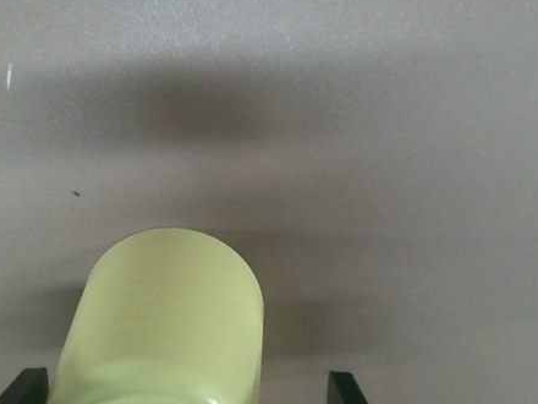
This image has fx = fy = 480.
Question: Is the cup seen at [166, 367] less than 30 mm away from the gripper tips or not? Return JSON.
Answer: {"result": false}

